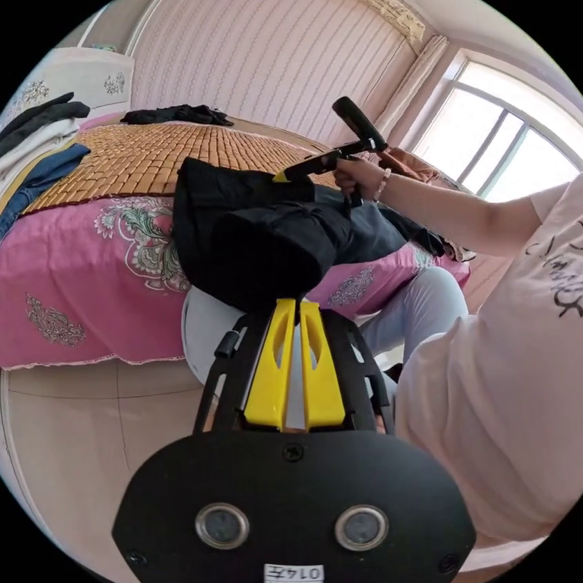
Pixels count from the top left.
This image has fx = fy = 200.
From the camera, how far is the surface at x=389, y=464?
38 mm
Judging from the image, how far is the surface at x=410, y=265 from the surface at x=366, y=320?
372 mm
What is the depth value of the surface at x=340, y=306?
657 mm
